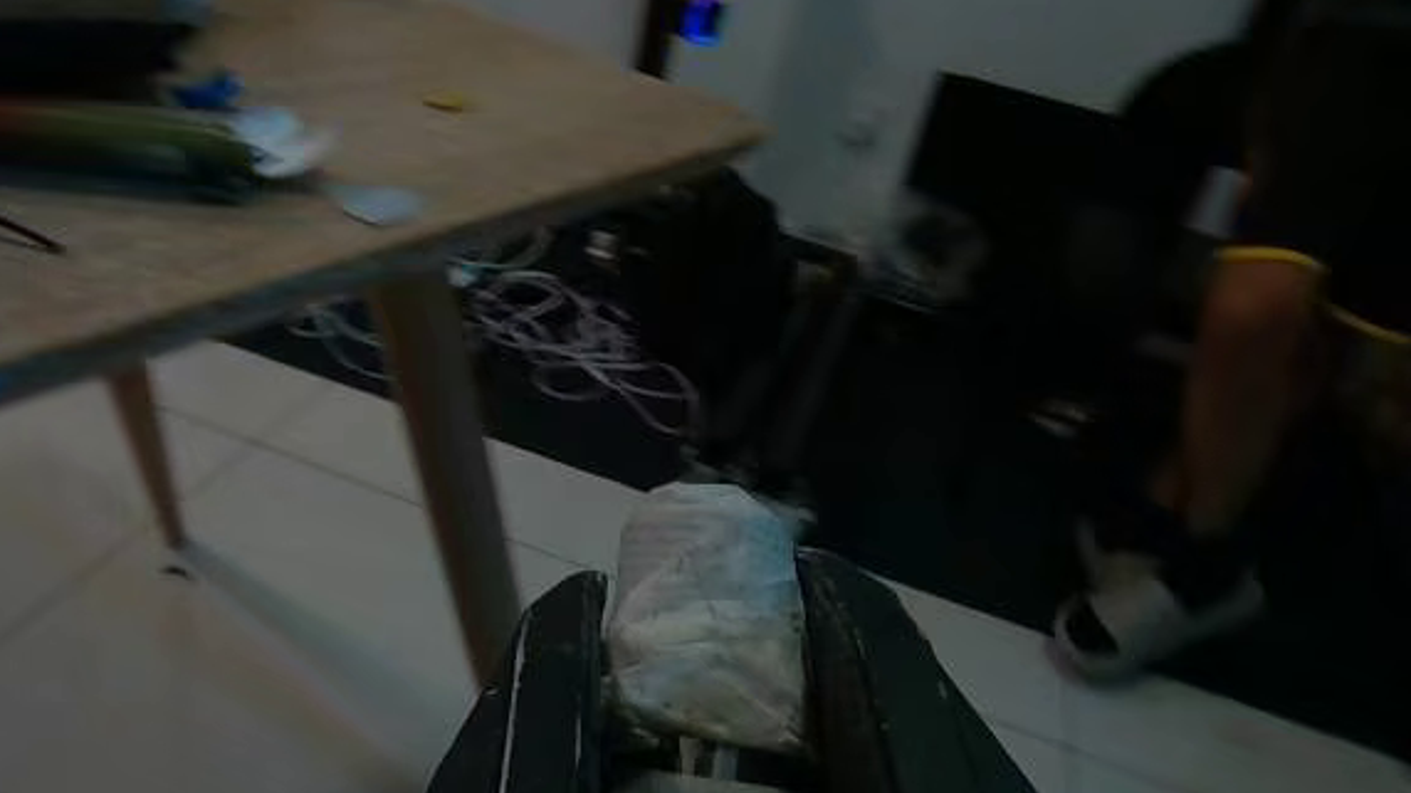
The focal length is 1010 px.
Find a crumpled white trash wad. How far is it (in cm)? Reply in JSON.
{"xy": [700, 611], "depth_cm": 9.3}
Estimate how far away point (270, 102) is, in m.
0.468
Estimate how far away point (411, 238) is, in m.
0.385
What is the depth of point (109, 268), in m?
0.329
